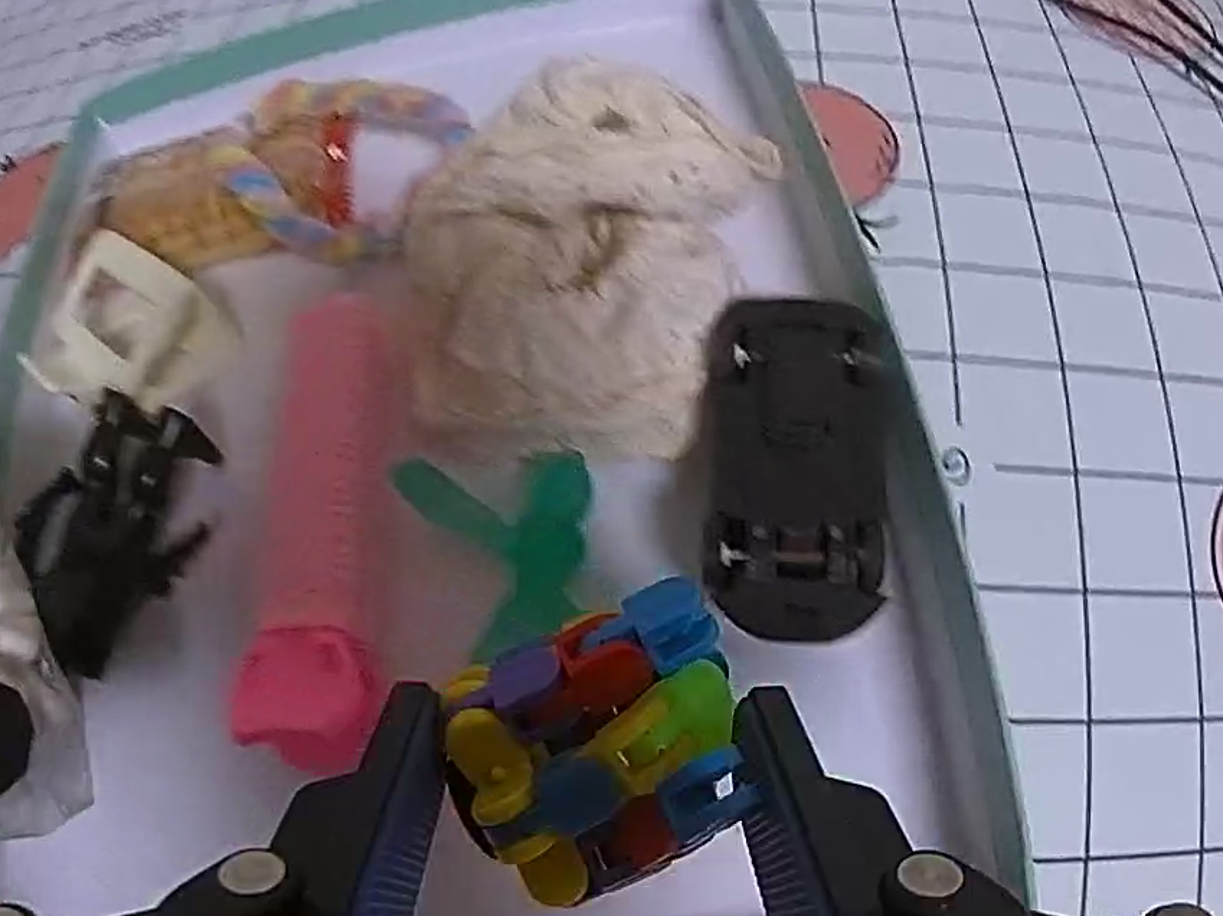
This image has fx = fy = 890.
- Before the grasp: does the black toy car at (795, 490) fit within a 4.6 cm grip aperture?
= Yes.
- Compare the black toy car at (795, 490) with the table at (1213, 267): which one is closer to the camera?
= black toy car
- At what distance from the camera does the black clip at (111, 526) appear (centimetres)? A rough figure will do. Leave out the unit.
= 19
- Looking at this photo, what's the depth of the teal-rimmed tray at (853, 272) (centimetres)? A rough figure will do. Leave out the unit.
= 19
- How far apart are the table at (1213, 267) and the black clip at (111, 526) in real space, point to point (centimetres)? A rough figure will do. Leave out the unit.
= 31
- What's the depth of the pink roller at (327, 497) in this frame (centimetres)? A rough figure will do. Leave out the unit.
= 18
